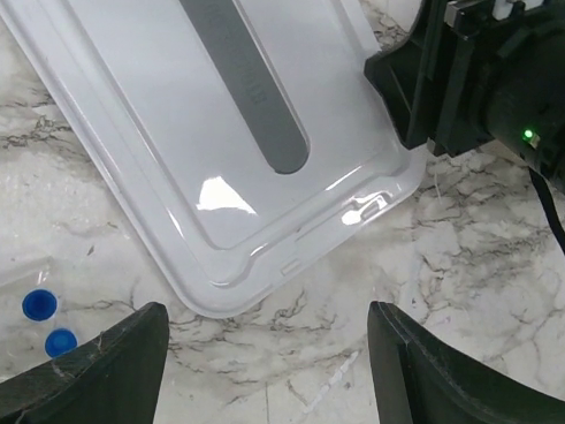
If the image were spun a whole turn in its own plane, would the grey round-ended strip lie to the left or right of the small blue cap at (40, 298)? Right.
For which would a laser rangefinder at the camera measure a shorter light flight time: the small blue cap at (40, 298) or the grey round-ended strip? The small blue cap.
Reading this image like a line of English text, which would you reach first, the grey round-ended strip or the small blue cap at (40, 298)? The small blue cap.
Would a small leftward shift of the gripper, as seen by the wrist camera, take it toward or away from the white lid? Toward.
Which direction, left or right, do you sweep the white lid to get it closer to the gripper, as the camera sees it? Right.
